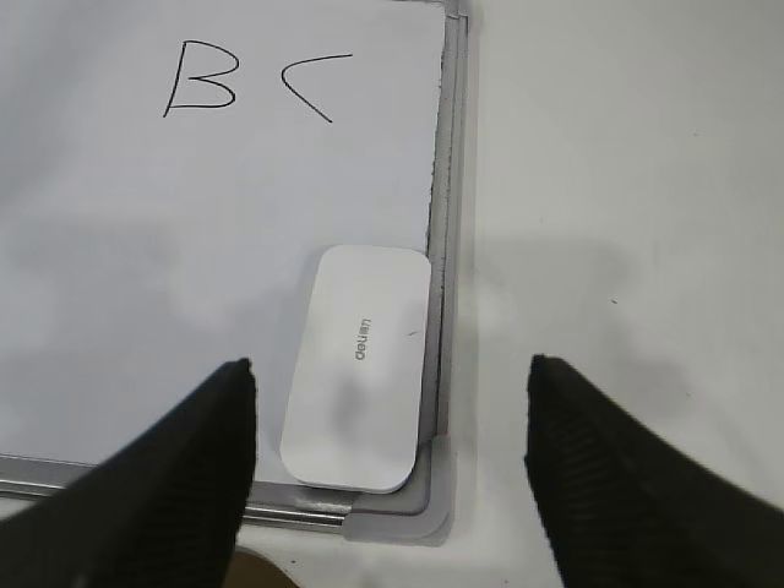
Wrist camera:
The white eraser closer than 0.35 m to the fingertips? True or false? Answer: True.
